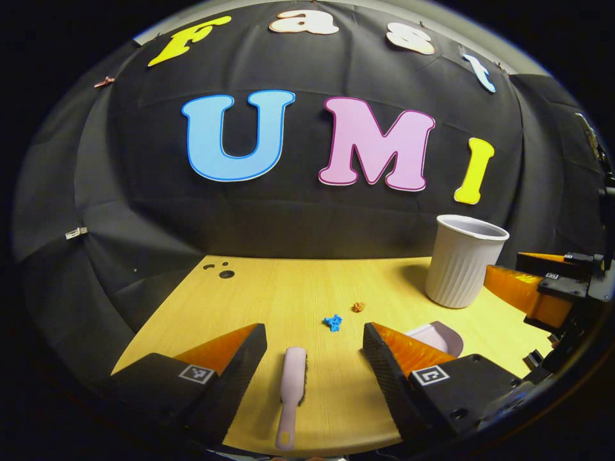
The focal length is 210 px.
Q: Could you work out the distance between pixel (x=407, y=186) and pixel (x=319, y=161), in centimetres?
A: Estimated: 29.1 centimetres.
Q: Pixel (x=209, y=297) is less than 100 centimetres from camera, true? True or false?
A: true
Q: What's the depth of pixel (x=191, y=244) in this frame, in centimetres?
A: I'd estimate 67.5 centimetres.
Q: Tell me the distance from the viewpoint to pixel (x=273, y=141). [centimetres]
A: 50.6 centimetres, roughly.
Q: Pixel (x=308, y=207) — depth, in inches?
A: The camera is 24.4 inches from pixel (x=308, y=207).
